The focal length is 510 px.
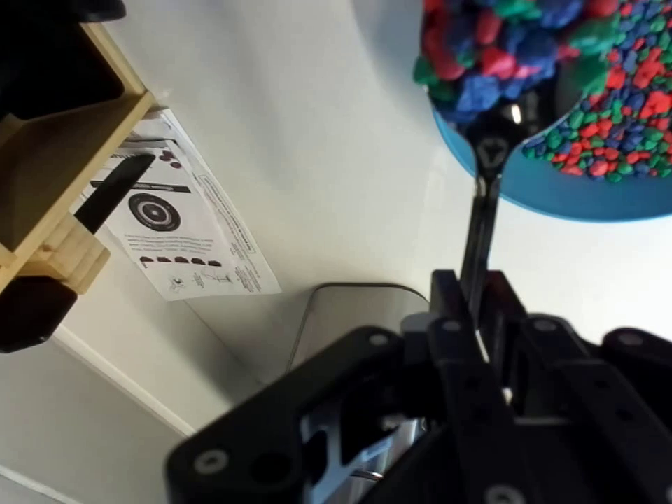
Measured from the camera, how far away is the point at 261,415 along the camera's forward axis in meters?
0.096

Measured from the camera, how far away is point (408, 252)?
1.368 feet

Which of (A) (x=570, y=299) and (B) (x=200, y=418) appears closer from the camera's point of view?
(A) (x=570, y=299)

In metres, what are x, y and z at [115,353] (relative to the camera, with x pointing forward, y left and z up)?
(0.479, 0.198, -0.092)

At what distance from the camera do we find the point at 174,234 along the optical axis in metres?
0.460

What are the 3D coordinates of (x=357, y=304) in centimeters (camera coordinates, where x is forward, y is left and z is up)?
(45.5, -1.9, -4.7)

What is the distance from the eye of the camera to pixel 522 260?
0.389 m

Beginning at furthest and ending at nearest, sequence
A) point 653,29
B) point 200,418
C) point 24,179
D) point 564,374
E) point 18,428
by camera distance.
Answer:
point 200,418
point 18,428
point 24,179
point 653,29
point 564,374

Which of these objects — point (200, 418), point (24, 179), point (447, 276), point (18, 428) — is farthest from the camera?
point (200, 418)

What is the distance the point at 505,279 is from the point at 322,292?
33.2 cm

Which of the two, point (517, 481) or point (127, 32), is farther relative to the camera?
point (127, 32)

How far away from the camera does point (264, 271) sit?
0.477 meters

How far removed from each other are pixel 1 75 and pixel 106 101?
6.1 cm

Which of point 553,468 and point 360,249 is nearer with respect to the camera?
point 553,468

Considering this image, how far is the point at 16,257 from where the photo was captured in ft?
0.872

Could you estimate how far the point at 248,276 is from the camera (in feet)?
1.592

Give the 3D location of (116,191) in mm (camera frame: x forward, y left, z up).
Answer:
(348, 143, 40)

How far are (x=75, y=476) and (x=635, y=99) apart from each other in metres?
0.491

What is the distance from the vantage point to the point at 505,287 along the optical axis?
0.150 meters

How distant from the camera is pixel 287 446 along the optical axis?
89 mm

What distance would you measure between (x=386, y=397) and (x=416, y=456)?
33 mm

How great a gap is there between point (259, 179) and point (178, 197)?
0.073m

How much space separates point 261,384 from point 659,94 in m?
0.569
